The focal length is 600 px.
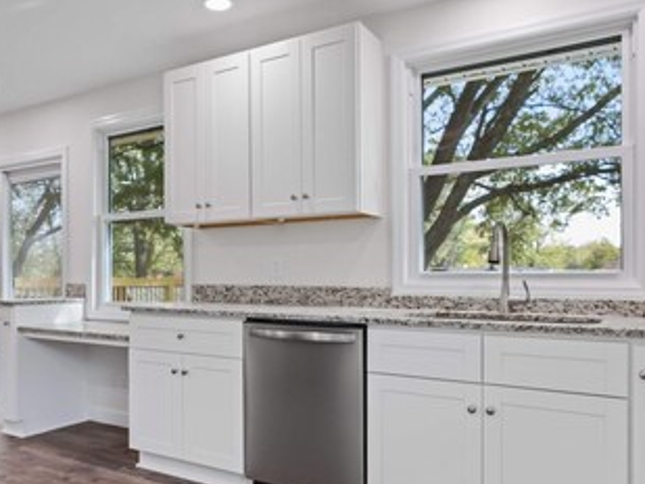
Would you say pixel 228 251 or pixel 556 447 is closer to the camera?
pixel 556 447

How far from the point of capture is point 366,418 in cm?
260

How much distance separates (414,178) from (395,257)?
42 cm

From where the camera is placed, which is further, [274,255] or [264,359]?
[274,255]

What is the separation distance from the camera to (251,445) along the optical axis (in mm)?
2846

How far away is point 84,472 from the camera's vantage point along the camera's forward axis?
3.11 meters

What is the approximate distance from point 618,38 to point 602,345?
150cm

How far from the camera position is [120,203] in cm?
442

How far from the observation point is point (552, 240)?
3051mm

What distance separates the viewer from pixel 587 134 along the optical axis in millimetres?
3039

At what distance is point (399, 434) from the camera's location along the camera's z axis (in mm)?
2531

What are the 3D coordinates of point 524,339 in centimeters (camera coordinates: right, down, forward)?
(72, 37, 234)

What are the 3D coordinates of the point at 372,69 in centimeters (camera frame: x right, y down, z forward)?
(22, -86, 326)

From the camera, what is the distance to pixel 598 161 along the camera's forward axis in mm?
2997

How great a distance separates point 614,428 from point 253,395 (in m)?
1.47

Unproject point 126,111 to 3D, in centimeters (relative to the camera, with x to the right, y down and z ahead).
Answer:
(-143, -94, 431)

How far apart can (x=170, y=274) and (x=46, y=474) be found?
1595mm

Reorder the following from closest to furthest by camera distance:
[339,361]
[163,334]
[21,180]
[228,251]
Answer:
1. [339,361]
2. [163,334]
3. [228,251]
4. [21,180]

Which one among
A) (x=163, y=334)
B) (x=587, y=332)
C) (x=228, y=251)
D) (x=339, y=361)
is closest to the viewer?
(x=587, y=332)

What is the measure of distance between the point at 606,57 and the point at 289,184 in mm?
1524

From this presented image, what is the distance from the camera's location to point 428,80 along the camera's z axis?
134 inches

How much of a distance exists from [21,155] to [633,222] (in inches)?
171

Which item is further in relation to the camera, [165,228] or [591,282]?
[165,228]
